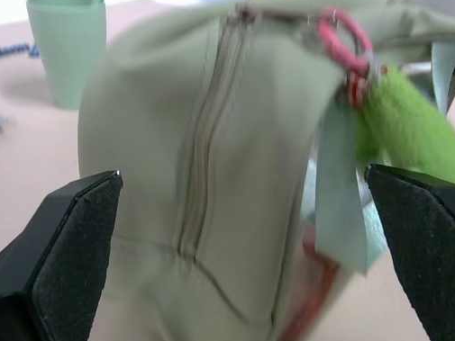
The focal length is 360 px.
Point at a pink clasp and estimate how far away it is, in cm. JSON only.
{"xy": [354, 63], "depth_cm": 10.5}
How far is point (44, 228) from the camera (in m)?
0.069
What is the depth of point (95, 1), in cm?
35.1
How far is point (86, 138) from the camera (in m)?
0.126
